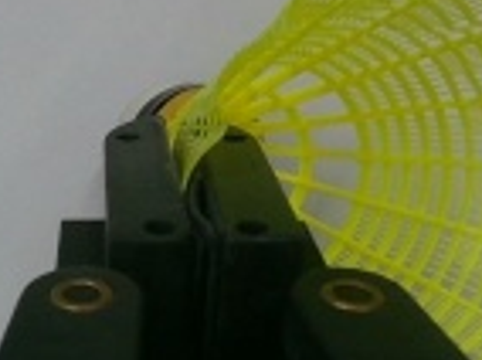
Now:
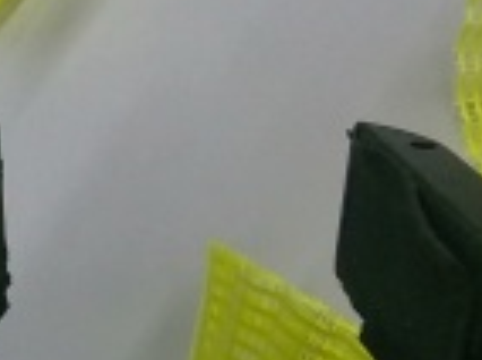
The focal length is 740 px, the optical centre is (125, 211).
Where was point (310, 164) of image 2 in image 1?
out of view
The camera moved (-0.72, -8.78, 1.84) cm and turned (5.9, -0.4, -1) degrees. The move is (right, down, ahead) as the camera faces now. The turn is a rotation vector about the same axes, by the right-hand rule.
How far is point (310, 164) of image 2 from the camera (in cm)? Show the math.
Match in image 1: out of view, so can't triangulate
Estimated depth ≈ 18.8 cm
